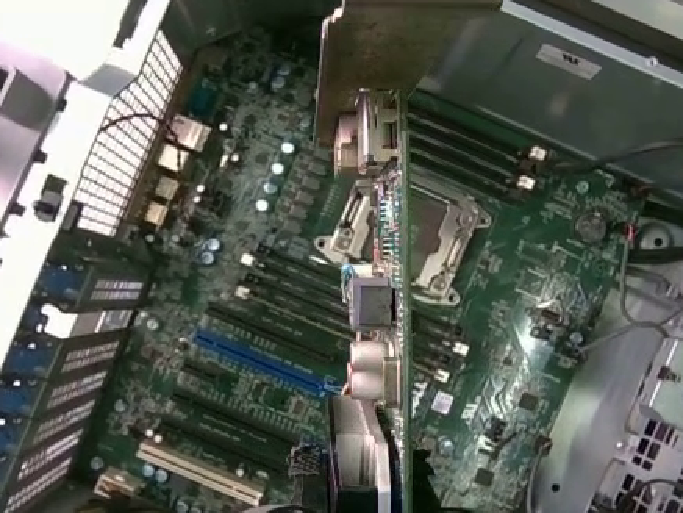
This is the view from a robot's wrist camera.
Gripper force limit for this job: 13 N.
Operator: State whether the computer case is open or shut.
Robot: Open
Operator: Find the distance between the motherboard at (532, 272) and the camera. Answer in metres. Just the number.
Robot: 0.414
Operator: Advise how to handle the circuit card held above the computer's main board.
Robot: Hold it by its edges or bracket and avoid touching the components or contacts.
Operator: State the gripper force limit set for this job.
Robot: 13 N
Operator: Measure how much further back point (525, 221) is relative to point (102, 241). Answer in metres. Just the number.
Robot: 0.066
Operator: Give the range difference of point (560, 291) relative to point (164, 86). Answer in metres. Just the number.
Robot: 0.056
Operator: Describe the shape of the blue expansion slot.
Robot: It is a long, narrow, straight bar.
